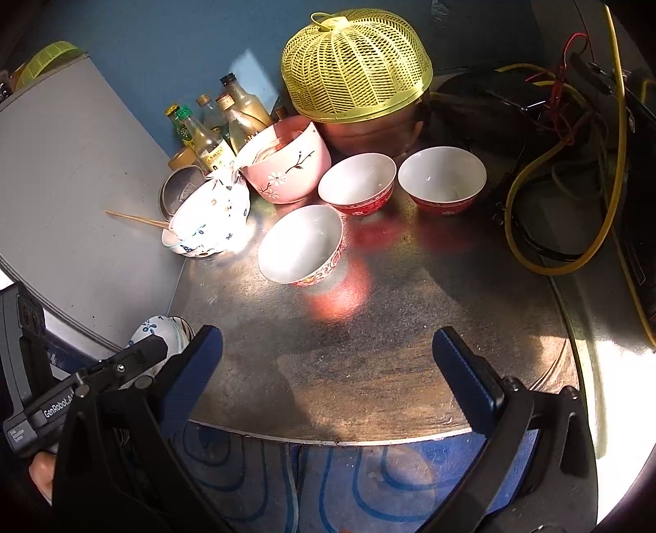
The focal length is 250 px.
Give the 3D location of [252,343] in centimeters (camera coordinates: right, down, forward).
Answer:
(-9.0, 10.5, 29.6)

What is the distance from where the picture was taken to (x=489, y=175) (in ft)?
0.917

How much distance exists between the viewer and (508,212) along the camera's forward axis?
8.17 inches

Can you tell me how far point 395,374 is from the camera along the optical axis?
0.684 ft

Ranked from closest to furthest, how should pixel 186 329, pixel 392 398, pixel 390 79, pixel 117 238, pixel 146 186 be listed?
pixel 392 398 → pixel 390 79 → pixel 186 329 → pixel 117 238 → pixel 146 186

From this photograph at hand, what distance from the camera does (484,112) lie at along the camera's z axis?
0.228 metres

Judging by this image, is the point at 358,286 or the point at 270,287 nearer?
the point at 358,286

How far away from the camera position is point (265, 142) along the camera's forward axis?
43.5cm

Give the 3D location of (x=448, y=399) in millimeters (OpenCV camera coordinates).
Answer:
(107, 120, 174)

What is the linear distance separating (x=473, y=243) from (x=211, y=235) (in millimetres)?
361

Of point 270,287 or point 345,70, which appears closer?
point 345,70

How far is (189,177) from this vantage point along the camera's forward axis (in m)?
0.422

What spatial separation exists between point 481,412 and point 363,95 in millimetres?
342

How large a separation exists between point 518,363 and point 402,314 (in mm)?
127

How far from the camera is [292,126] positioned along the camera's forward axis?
411 millimetres

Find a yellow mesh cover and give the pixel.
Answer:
(356, 62)

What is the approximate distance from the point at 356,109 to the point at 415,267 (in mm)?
222

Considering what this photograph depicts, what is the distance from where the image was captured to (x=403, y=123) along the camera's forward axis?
0.320m
